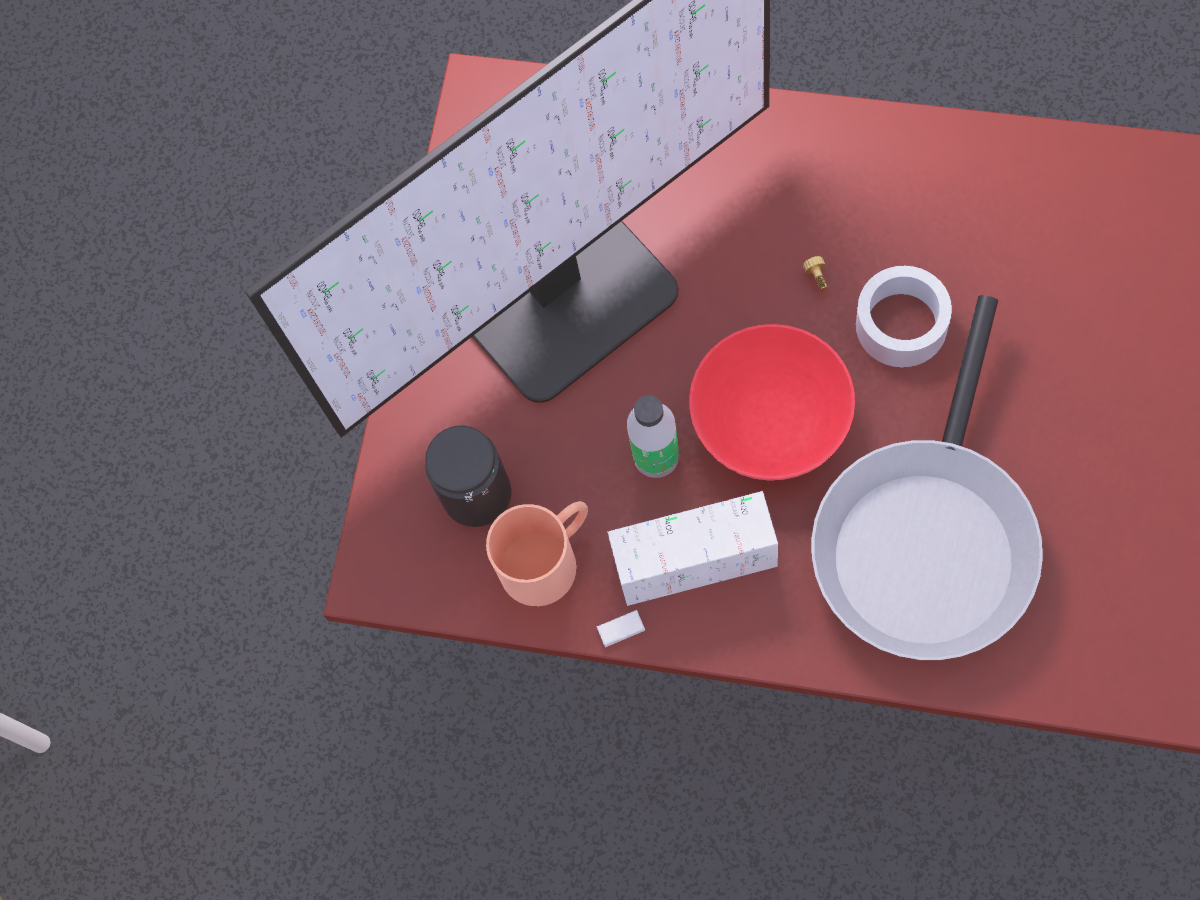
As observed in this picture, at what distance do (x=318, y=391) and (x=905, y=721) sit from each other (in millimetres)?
1129

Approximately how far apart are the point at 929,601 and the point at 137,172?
164.1 centimetres

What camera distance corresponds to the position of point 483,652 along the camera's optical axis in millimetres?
2678

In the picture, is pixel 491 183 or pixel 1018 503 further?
pixel 1018 503

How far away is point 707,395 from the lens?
2.013 m

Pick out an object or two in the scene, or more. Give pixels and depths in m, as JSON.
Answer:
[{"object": "monitor", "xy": [524, 216], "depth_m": 1.850}, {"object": "jar", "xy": [468, 476], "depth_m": 1.899}]

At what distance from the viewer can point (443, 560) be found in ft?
6.584

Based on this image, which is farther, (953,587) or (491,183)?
(953,587)

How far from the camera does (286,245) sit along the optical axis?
2922mm

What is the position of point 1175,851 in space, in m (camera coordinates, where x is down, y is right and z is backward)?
(0.550, 0.788, -2.505)

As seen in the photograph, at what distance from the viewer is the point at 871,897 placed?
2.519 m

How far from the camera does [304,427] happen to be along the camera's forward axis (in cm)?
281.7

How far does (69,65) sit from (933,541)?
1.823 m

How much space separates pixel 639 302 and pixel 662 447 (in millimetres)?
222

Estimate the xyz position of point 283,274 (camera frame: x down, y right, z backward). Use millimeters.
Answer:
(-155, -280, -1621)

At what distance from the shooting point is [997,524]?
77.31 inches

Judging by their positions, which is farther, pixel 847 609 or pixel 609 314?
pixel 609 314

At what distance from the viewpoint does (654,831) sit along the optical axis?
8.441 ft
